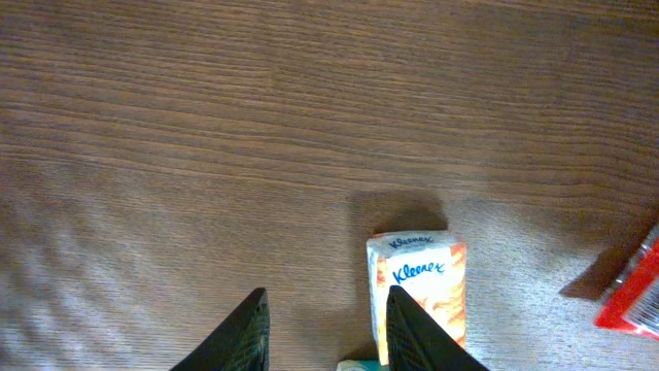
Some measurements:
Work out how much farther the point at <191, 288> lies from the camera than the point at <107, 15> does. 0.046 metres
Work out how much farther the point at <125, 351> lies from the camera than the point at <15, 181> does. 0.036 metres
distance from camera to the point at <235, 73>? 0.175 metres
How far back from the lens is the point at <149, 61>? 0.172 metres
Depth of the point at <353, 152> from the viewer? 0.190 metres
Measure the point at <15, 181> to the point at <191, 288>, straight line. 0.115 metres
